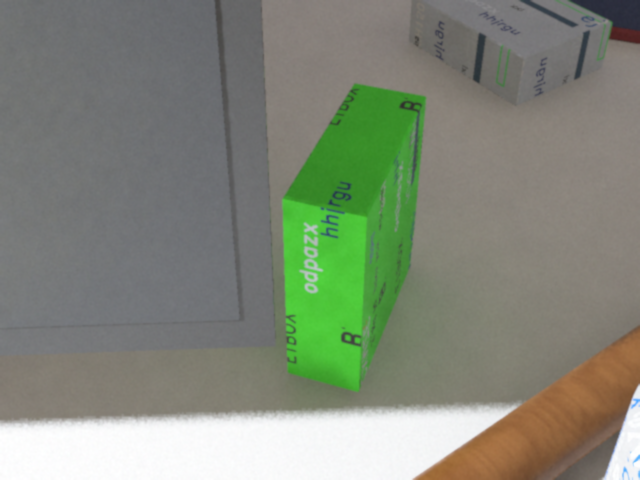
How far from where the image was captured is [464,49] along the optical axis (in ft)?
1.617

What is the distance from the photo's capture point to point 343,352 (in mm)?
318

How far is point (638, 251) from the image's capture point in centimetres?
39.0

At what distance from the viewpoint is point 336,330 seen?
31.2 centimetres

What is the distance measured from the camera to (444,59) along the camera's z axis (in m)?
0.510

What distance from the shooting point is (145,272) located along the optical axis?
0.222 meters

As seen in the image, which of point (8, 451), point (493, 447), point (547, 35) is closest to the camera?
point (493, 447)

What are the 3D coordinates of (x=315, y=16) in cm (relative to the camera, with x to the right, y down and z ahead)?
(-0.3, -13.8, 55.5)

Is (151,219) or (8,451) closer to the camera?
(151,219)

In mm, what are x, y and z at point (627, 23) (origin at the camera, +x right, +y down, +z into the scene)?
(181, -128, 532)

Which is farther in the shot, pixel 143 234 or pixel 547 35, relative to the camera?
pixel 547 35

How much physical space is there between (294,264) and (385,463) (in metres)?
0.075

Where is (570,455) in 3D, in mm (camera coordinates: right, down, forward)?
(80, 69, 289)

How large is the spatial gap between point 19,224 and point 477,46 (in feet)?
1.080

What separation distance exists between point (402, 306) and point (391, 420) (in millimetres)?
58

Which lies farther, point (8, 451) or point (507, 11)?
point (507, 11)

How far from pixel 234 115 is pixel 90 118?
0.101ft

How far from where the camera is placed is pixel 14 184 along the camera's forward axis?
20.3 cm

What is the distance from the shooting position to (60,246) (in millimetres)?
216

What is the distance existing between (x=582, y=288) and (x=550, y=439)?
103 mm

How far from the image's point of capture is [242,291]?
0.751ft

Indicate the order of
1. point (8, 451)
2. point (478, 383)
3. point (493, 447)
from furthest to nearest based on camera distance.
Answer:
point (478, 383) → point (8, 451) → point (493, 447)

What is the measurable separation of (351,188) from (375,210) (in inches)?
0.41
